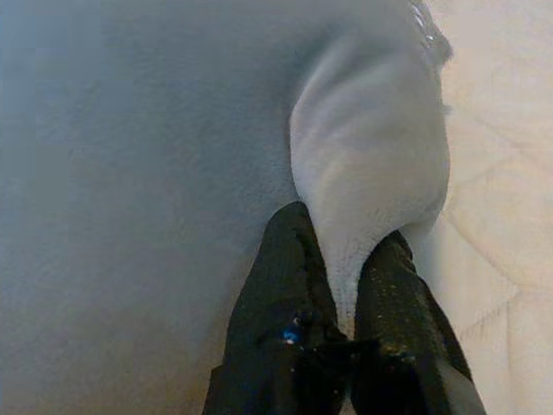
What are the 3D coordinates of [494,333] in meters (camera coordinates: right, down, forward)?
(0.120, 0.069, 0.222)

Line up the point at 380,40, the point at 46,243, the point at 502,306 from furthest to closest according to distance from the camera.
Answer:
the point at 502,306
the point at 380,40
the point at 46,243

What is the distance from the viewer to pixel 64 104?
9.7 cm

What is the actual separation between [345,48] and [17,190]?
0.084m

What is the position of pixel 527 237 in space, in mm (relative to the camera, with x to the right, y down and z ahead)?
(160, 19, 254)

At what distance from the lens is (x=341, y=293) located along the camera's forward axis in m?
0.068

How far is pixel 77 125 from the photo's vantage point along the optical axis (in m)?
0.095

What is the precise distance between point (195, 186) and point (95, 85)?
0.034m

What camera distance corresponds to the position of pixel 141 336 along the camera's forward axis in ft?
0.276

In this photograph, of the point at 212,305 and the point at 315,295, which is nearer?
the point at 315,295

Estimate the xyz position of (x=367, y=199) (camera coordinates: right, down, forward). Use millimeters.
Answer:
(18, -1, 79)

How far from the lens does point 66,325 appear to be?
0.270 ft

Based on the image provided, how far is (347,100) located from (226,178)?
35 millimetres

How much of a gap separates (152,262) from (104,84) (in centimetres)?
4.5

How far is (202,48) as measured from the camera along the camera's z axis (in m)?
0.103

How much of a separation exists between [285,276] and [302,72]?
60mm

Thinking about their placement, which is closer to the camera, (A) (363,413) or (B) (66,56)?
(A) (363,413)

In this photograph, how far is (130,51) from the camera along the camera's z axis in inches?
3.98

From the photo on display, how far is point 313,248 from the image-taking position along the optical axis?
7.2 centimetres

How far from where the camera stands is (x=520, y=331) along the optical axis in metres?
0.218

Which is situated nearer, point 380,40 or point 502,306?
point 380,40

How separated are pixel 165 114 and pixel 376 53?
5.8 centimetres

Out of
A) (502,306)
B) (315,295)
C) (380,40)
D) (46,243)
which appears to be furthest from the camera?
(502,306)
